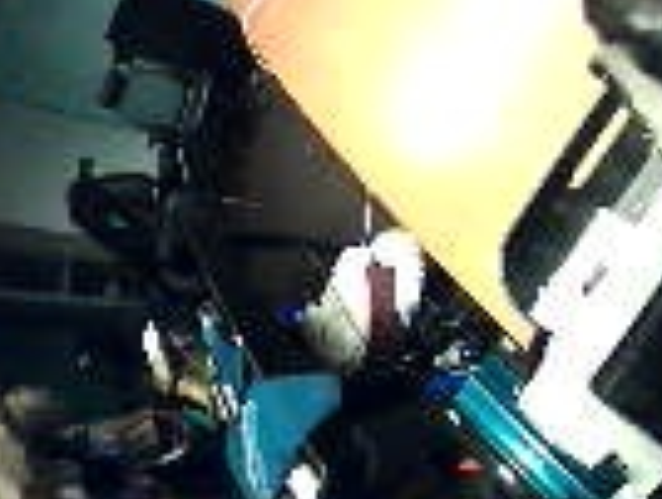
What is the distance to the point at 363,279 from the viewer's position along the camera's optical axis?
1.250 meters

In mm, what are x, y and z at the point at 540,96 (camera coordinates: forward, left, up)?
(371, -239, 187)

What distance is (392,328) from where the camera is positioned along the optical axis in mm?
1198

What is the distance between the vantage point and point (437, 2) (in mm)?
540

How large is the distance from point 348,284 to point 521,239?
1058 mm

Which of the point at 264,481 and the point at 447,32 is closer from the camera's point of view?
the point at 447,32

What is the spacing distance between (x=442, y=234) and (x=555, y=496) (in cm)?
37.7

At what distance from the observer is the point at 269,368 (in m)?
0.677

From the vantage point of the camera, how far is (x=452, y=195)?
47.4 centimetres

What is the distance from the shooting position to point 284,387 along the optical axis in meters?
0.581

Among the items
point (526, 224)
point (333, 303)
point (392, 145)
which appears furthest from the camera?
point (333, 303)

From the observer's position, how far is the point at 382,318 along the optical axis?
119.5 cm

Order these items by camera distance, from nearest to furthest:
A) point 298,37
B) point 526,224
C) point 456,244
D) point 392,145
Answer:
1. point 526,224
2. point 456,244
3. point 392,145
4. point 298,37

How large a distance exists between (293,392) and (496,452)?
0.998 feet

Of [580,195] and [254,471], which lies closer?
[580,195]

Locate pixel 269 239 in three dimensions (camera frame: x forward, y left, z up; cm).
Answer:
(127.8, 20.3, 3.1)

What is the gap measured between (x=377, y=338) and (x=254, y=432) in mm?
631

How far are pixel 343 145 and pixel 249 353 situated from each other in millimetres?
406

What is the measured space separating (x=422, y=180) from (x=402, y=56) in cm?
24.3

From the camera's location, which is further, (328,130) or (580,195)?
(328,130)

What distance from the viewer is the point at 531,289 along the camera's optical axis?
0.277m

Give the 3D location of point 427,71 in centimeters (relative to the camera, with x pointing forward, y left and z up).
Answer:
(53.8, -13.5, 28.1)

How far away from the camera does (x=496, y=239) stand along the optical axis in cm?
41.2
